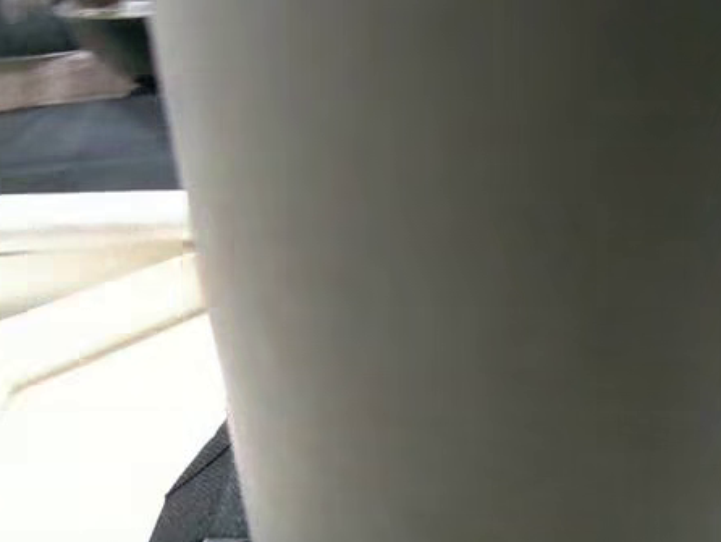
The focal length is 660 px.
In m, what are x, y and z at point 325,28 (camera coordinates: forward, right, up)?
(0.039, -0.002, 0.015)

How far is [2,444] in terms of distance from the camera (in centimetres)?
24.3

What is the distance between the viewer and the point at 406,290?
4.4 centimetres

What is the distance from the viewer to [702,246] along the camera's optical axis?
4.0cm

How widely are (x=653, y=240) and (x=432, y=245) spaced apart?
1.4 centimetres

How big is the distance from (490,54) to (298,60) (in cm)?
1.2

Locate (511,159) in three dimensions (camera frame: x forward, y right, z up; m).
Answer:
(0.039, 0.009, 0.007)

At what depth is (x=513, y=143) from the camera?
0.039m

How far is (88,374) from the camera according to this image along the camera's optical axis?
26.8 cm

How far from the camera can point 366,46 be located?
1.53 inches

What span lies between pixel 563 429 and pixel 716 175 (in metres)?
0.020

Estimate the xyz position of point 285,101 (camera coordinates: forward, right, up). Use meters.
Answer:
(0.043, -0.005, 0.011)

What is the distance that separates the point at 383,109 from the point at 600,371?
23mm

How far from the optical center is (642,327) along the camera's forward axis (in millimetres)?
42

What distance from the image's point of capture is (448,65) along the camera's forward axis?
38 mm

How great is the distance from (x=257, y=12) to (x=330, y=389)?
1.08 inches

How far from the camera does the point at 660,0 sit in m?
0.035
